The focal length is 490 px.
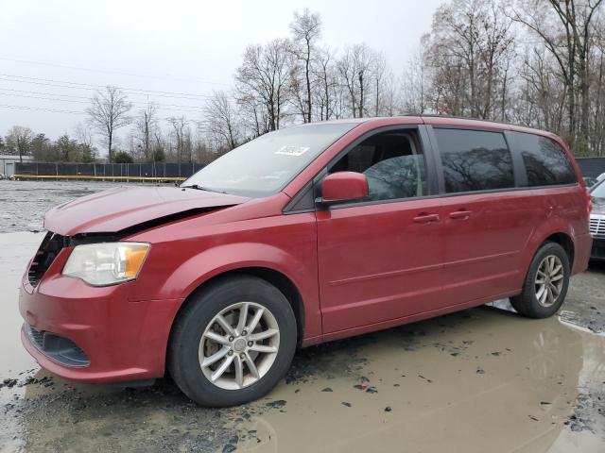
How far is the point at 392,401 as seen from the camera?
3027 mm

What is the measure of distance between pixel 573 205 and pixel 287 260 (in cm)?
333

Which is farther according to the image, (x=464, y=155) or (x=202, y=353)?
(x=464, y=155)

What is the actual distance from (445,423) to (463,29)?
124 feet

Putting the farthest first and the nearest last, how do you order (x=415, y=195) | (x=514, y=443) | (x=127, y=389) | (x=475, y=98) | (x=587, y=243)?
(x=475, y=98), (x=587, y=243), (x=415, y=195), (x=127, y=389), (x=514, y=443)

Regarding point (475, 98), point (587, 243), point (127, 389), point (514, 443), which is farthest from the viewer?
point (475, 98)

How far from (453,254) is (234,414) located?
202cm

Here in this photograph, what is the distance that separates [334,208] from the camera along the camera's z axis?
10.4 ft

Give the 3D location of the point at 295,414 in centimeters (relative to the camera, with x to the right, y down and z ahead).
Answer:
(-4, 109, 284)

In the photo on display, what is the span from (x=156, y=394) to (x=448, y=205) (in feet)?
8.07

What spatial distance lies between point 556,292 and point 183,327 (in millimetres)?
3784

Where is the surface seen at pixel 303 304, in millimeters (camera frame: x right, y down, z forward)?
(9, 487, 3070)

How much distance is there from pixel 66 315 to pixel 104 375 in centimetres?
36

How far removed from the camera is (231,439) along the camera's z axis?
2547 mm

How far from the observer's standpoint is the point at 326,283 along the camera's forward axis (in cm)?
314

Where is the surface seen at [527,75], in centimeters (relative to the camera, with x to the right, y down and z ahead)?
(1768, -1195, 3872)

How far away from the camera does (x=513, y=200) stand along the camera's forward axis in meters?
4.21

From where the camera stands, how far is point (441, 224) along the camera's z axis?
3686 millimetres

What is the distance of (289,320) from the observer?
2992mm

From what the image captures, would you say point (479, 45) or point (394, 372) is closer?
point (394, 372)

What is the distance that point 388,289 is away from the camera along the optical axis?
11.3ft

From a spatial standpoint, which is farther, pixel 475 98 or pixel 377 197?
pixel 475 98

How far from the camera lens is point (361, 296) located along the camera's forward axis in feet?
10.9
